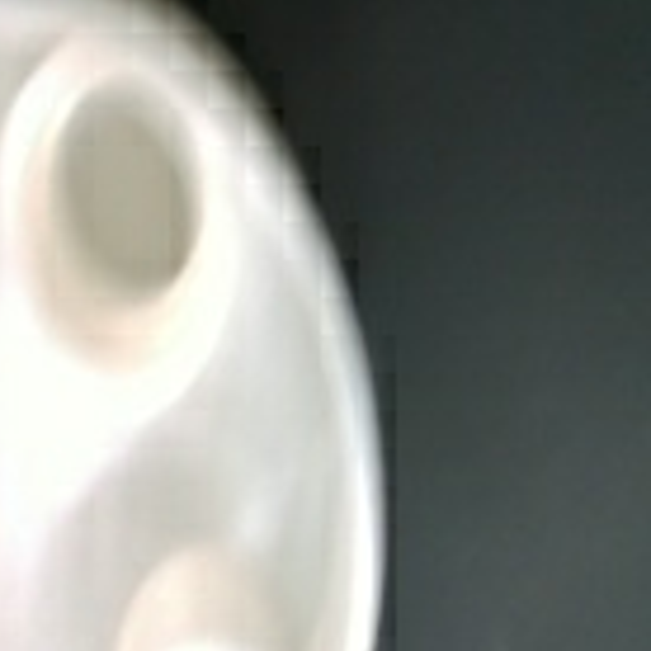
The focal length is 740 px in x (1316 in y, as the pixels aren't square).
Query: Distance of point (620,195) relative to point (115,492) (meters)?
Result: 0.105m or so.
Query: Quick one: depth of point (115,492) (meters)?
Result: Roughly 0.140m from the viewpoint.
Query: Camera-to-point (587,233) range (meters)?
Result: That's 0.151m.
